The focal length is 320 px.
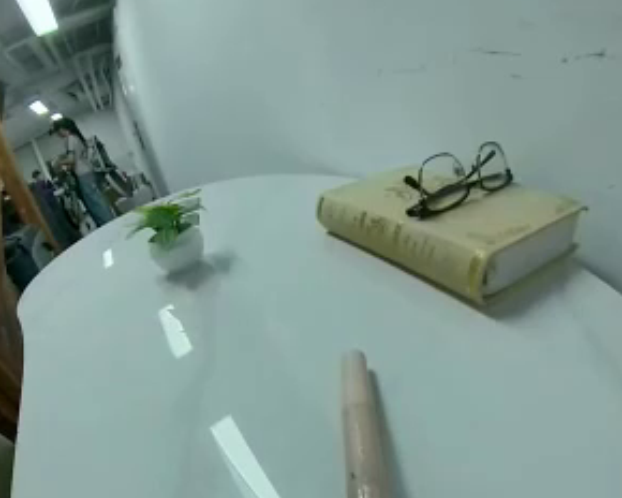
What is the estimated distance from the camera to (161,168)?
289.1 cm

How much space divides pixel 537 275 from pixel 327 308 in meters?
0.18

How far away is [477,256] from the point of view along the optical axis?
0.646ft

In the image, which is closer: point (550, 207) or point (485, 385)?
point (485, 385)

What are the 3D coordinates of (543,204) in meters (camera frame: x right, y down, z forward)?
(0.196, -0.052, 0.250)

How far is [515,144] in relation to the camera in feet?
1.03

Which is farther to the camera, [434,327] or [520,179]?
[520,179]

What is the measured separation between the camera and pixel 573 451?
0.10 meters

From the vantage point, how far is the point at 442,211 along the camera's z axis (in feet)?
0.87

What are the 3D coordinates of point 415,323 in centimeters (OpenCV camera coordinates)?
(7.1, 4.8, 21.1)

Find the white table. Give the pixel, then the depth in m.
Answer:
(601, 436), 0.101 m

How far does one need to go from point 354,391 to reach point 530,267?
0.606 ft

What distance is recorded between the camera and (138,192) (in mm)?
4256

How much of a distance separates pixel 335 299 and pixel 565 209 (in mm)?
212

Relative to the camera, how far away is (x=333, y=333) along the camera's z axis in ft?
0.72

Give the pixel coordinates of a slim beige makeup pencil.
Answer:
[363, 441]

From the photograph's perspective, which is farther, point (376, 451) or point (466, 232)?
point (466, 232)

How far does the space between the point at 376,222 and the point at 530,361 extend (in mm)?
174

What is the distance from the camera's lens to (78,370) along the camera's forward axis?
260 millimetres
